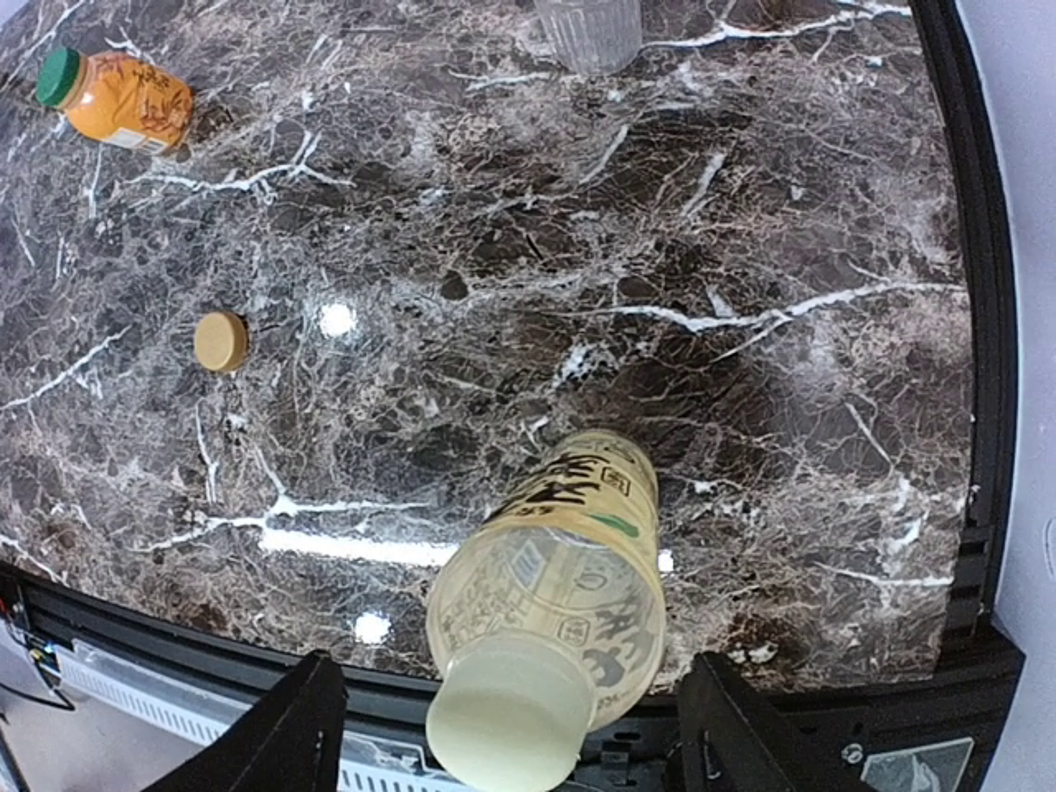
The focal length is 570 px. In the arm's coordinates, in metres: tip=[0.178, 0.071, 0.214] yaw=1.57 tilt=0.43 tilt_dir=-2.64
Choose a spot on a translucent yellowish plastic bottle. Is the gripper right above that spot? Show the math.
Translucent yellowish plastic bottle: at (540, 642)
Going straight down, the gripper lands at: (514, 684)
Offset right in the image ≈ 0.003 m
Offset up in the image ≈ 0.005 m
Image right, in the arm's axes = (cos(yaw), sin(yaw)) = (cos(1.57), sin(1.57)) = (0.001, 1.000)
Image up, in the arm's axes = (-sin(yaw), cos(yaw)) = (-1.000, 0.001)
Move = offset right × image right + offset up × image up = 0.003 × (0.001, 1.000) + 0.005 × (-1.000, 0.001) = (-0.005, 0.003) m
New position = tip + move = (0.178, 0.071) + (-0.005, 0.003) = (0.173, 0.074) m
Length of the move = √((-0.005)² + 0.003²) = 0.006 m
Lined up (within 0.02 m)? 0.006 < 0.02, so yes
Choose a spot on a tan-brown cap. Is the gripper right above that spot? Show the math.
Tan-brown cap: at (221, 339)
Going straight down, the gripper lands at: (514, 684)
Offset right in the image ≈ -0.238 m
Offset up in the image ≈ 0.076 m
Image right, in the arm's axes = (cos(yaw), sin(yaw)) = (cos(1.57), sin(1.57)) = (0.001, 1.000)
Image up, in the arm's axes = (-sin(yaw), cos(yaw)) = (-1.000, 0.001)
Move = offset right × image right + offset up × image up = -0.238 × (0.001, 1.000) + 0.076 × (-1.000, 0.001) = (-0.076, -0.238) m
New position = tip + move = (0.178, 0.071) + (-0.076, -0.238) = (0.102, -0.167) m
Length of the move = √((-0.076)² + (-0.238)²) = 0.250 m
Lined up (within 0.02 m)? 0.250 ≥ 0.02, so no
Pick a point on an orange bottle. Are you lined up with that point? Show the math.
Orange bottle: at (119, 99)
Going straight down, the gripper lands at: (514, 684)
Offset right in the image ≈ -0.296 m
Offset up in the image ≈ 0.240 m
Image right, in the arm's axes = (cos(yaw), sin(yaw)) = (cos(1.57), sin(1.57)) = (0.001, 1.000)
Image up, in the arm's axes = (-sin(yaw), cos(yaw)) = (-1.000, 0.001)
Move = offset right × image right + offset up × image up = -0.296 × (0.001, 1.000) + 0.240 × (-1.000, 0.001) = (-0.240, -0.296) m
New position = tip + move = (0.178, 0.071) + (-0.240, -0.296) = (-0.062, -0.225) m
Length of the move = √((-0.240)² + (-0.296)²) = 0.381 m
Lined up (within 0.02 m)? 0.381 ≥ 0.02, so no
